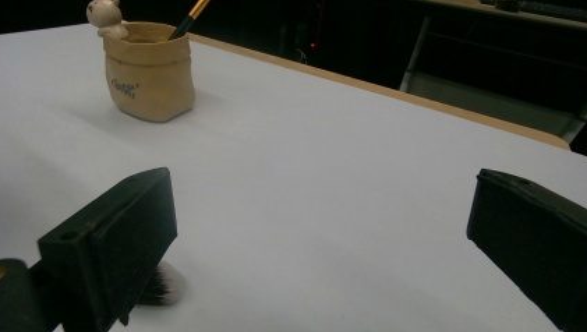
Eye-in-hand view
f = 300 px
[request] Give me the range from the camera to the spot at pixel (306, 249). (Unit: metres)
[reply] 0.194 metres
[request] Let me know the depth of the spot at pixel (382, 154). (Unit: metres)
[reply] 0.296 metres
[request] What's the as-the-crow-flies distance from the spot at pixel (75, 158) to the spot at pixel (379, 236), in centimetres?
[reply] 24.5 centimetres
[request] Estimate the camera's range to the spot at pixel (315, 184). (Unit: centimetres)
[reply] 24.8 centimetres
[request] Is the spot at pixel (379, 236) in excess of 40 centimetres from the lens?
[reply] no
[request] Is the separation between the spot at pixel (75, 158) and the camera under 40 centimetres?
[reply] yes
